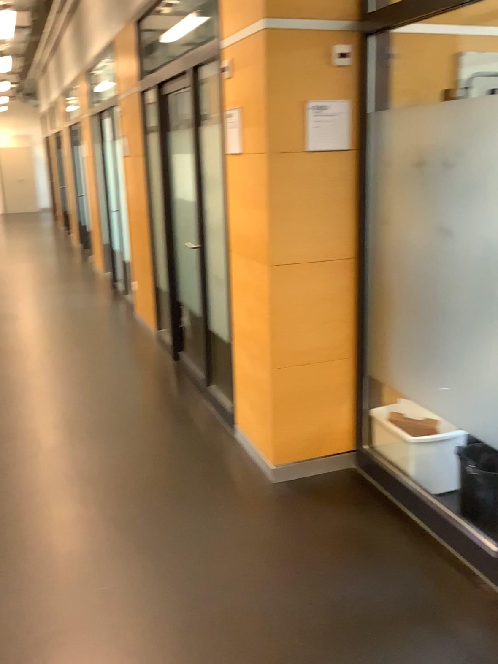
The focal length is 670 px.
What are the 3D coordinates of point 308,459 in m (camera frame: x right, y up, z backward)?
(0.30, -0.64, -3.40)

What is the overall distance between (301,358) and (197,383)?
115 centimetres

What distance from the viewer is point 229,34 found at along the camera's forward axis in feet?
10.1

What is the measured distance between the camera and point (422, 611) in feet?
7.85

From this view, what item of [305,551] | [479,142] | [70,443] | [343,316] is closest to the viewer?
[479,142]

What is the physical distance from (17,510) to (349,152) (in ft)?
7.30

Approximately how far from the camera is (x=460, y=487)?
280cm

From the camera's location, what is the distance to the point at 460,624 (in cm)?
232

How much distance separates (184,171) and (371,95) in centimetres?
154

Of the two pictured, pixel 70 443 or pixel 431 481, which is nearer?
pixel 431 481

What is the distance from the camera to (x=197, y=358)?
13.7 feet

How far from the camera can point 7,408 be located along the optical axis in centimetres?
436

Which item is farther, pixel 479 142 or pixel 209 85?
pixel 209 85

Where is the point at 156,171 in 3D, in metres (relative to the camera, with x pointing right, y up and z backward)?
(-0.68, 1.18, -4.93)

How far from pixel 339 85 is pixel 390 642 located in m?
2.20

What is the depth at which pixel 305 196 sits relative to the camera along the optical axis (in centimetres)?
307

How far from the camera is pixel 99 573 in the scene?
2.64 m

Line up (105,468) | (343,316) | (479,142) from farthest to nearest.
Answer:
(105,468), (343,316), (479,142)

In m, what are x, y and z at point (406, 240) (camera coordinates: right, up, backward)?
(0.65, 0.38, -2.80)

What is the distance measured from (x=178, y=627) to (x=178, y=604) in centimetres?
12

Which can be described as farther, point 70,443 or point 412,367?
point 70,443

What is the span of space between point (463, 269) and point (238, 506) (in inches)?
57.9

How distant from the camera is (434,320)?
2.74 m
